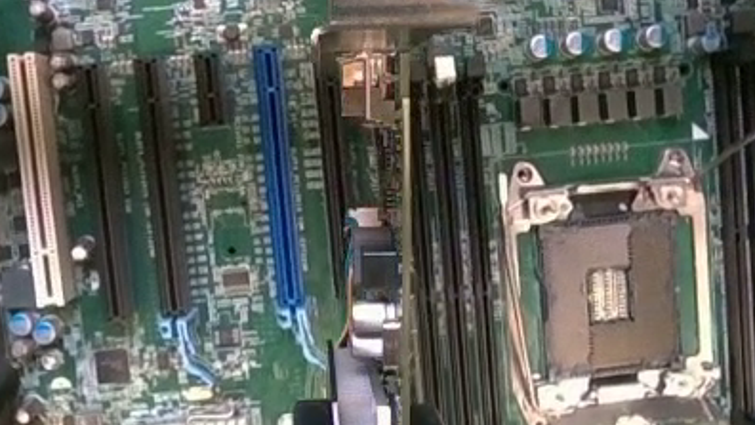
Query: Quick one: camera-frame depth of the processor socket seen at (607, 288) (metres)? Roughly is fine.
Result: about 0.27 metres
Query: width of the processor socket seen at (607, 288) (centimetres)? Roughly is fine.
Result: about 8 centimetres
